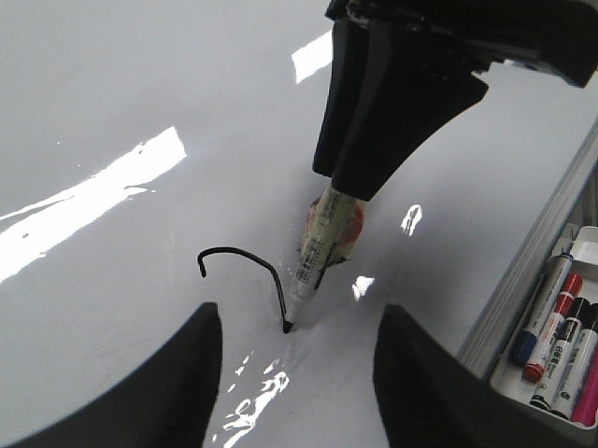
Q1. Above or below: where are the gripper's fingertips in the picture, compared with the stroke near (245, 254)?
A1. below

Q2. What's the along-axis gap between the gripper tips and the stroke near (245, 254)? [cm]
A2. 12.5cm

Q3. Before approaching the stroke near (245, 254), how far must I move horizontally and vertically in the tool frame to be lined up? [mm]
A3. left by 27mm, then down by 39mm

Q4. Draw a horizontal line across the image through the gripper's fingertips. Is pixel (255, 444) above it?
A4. no

